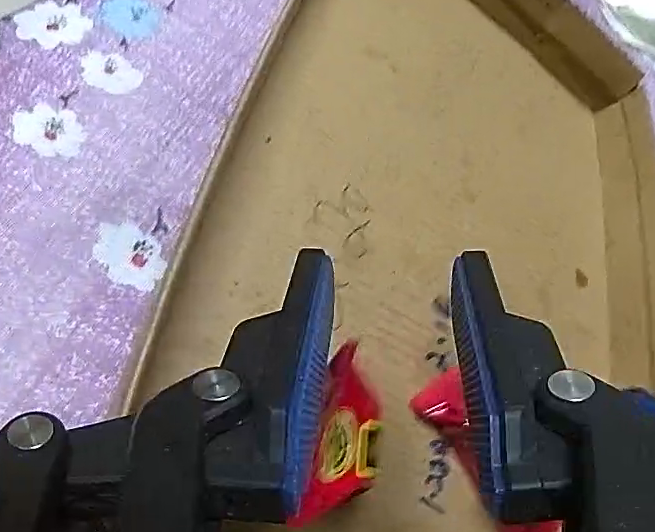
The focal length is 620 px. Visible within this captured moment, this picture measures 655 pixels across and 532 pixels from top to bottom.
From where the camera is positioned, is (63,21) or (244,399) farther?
(63,21)

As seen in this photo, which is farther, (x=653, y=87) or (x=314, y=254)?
(x=653, y=87)

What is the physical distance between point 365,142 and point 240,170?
0.055 meters

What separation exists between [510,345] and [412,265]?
11.8cm

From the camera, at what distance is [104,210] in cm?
15.7

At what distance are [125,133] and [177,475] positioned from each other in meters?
0.124

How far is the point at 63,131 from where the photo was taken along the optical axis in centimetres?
15.9

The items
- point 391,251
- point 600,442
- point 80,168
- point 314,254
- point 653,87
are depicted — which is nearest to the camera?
point 600,442

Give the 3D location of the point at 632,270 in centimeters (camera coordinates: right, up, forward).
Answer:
(14.7, -0.8, 27.6)

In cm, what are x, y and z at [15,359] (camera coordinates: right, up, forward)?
(-7.3, -2.5, 13.1)

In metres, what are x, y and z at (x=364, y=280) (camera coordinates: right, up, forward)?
(0.012, -0.005, 0.195)

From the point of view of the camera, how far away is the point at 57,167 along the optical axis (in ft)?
0.505

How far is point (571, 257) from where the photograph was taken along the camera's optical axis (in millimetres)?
270

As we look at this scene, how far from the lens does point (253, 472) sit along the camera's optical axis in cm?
7.4

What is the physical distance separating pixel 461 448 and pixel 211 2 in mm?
177

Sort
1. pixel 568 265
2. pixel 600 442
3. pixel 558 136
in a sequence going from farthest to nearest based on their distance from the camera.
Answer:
1. pixel 558 136
2. pixel 568 265
3. pixel 600 442

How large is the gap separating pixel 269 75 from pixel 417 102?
7.0 centimetres

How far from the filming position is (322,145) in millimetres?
206

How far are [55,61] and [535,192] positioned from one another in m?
0.210

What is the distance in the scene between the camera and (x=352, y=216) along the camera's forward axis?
0.202 m

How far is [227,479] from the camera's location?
2.91 inches

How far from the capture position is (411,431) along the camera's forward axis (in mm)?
183
